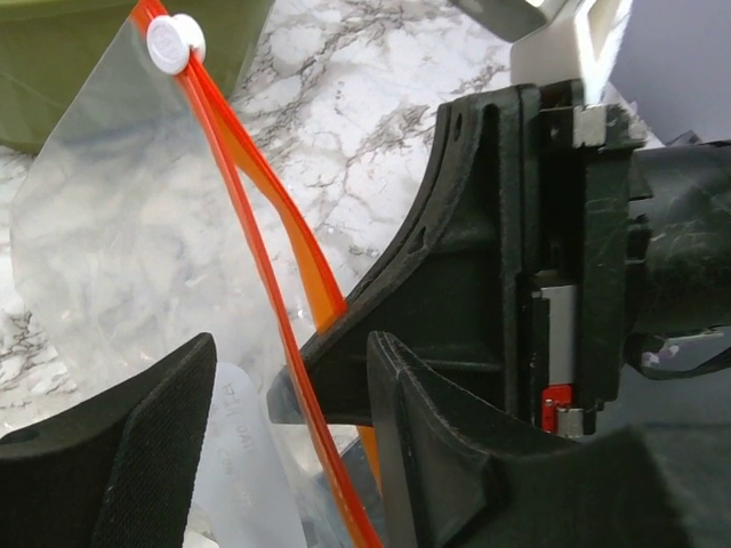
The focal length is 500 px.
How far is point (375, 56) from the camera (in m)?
0.534
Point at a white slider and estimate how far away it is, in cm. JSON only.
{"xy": [571, 50], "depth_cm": 12.8}
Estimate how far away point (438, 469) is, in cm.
6.7
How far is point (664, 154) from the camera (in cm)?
14.0
